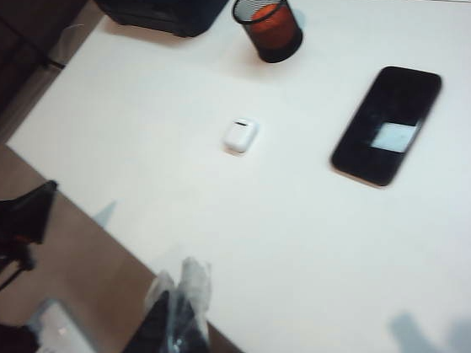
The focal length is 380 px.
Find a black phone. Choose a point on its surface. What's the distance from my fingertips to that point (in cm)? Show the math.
Where the fingertips would meet: at (174, 298), depth ≈ 9.6 cm
Black phone: at (384, 127), depth ≈ 48.4 cm
Ahead = object depth - fingertip depth = 48.4 - 9.6 = 38.8 cm
Right of the fingertips ≈ 22.8 cm
Down from the fingertips ≈ -6.5 cm
Distance = sqrt(ahead^2 + right^2 + down^2) = sqrt(38.8^2 + 22.8^2 + (-6.5)^2) = 45.5 cm
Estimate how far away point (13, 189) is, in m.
2.316
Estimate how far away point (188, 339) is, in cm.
7.8
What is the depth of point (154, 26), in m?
0.871
